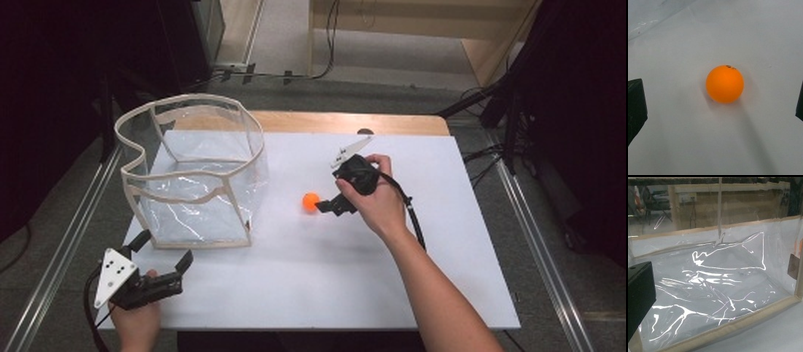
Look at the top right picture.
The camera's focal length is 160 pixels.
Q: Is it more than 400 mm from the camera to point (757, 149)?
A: no
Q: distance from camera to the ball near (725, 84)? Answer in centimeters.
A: Close to 15.3 cm.
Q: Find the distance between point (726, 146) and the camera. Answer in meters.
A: 0.166 m from the camera.
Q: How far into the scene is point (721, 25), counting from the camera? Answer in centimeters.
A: Estimated at 22.2 cm.
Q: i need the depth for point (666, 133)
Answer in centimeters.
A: Roughly 17.4 cm from the viewpoint.
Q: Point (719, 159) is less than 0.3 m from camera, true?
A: yes
